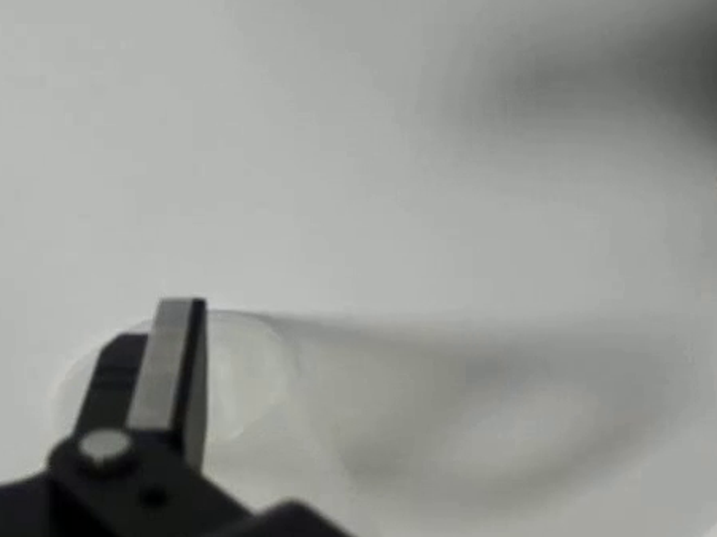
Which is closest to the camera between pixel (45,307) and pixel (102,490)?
pixel (102,490)
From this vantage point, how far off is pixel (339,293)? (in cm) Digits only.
31.5
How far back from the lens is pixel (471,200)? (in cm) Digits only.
30.4
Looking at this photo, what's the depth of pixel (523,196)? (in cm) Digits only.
31.0
